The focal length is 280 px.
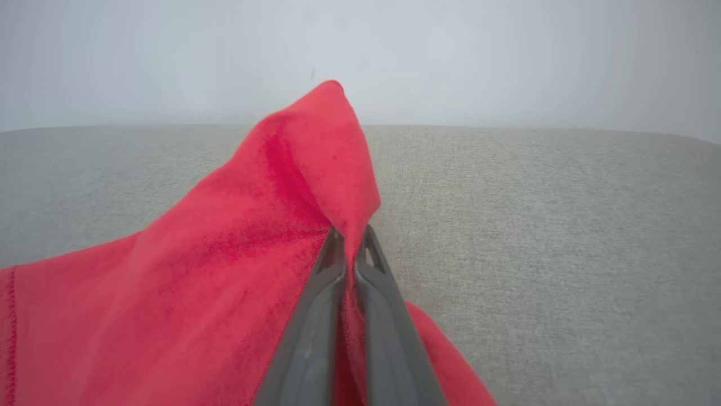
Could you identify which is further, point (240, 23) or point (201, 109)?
point (201, 109)

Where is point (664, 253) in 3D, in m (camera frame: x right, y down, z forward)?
(0.186, 0.018, 0.158)

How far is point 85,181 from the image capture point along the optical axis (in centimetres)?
25.5

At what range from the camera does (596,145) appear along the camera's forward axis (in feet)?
0.793

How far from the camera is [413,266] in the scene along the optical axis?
16.4cm

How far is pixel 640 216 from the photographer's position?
179 millimetres

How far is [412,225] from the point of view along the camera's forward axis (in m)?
0.185

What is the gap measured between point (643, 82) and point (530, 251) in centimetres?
37.0

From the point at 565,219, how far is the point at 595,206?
0.030m

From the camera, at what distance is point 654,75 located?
32.5 cm

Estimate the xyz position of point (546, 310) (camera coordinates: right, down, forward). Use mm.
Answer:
(97, 45, 141)

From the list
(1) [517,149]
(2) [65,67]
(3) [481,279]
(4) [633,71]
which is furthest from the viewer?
(2) [65,67]

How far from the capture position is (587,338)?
130 mm

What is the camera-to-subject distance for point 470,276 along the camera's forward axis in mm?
157

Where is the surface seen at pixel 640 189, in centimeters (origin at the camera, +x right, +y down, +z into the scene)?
(20.9, -2.5, 19.6)

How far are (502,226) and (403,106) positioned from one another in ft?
0.937

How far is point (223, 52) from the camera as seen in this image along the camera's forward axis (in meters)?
0.379

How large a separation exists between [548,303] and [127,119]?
663mm

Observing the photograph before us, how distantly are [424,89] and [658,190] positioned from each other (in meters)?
0.281

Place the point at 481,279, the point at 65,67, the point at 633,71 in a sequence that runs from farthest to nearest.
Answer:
the point at 65,67, the point at 633,71, the point at 481,279

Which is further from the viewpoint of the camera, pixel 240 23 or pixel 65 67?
pixel 65 67

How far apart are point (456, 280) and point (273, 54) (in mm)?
387

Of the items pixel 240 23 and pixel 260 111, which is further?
pixel 260 111
